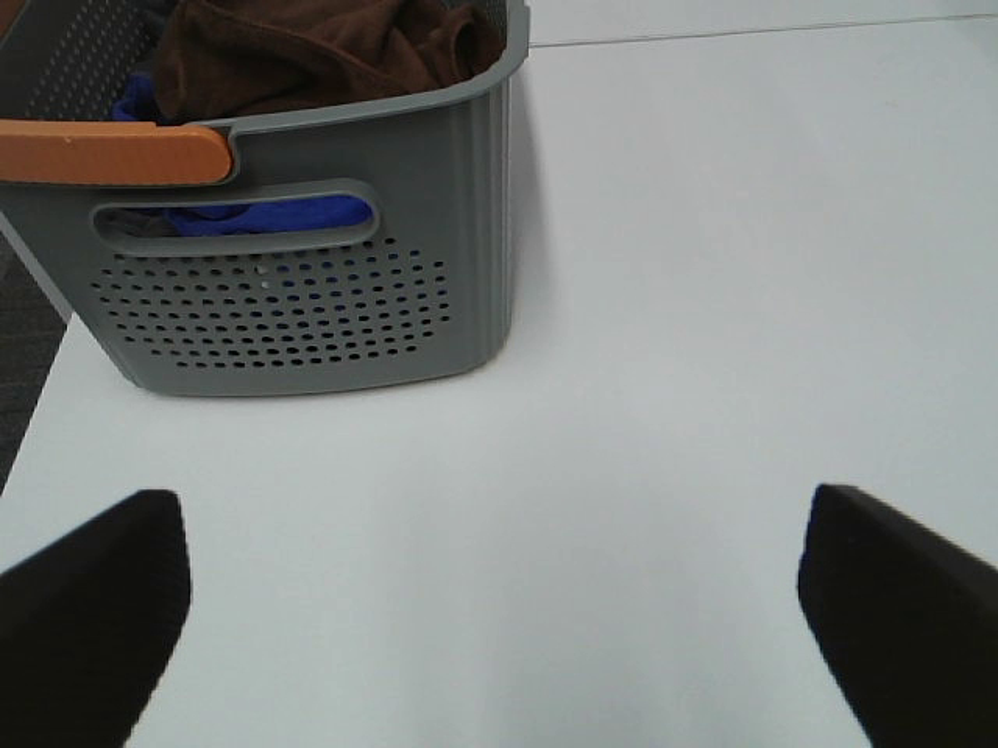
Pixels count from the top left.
End effector frame, image vertical: up or down toward the towel located at (311,55)? Answer in a sentence.

In the camera picture, the jaws need to travel toward the towel located at (311,55) by going up.

Report the blue cloth located at (295,208)'s offset above or below the gripper's aim line in the gripper frame. Answer in a sentence.

The TCP, moving up or down in the tool frame to center on the blue cloth located at (295,208), needs to go 0.8 centimeters up.

How far off is the grey basket located at (295,295) from the hand's fingertips? Answer in a sentence.

The grey basket located at (295,295) sits 27.3 centimeters from the gripper's fingertips.

How far away along the pointing direction is the blue cloth located at (295,208) from the gripper fingertips? Answer in a sentence.

The gripper's remaining advance to be level with the blue cloth located at (295,208) is 23.1 centimeters.

Checking alignment with the towel located at (311,55): does the arm go left or right? Answer in a sentence.

Measured against the claw, the towel located at (311,55) lies left.

How far forward is the towel located at (311,55), measured from the fingertips along where the gripper points? Answer in a sentence.

Only counting the approach direction, the towel located at (311,55) is forward of the fingertip plane by 36.1 centimeters.

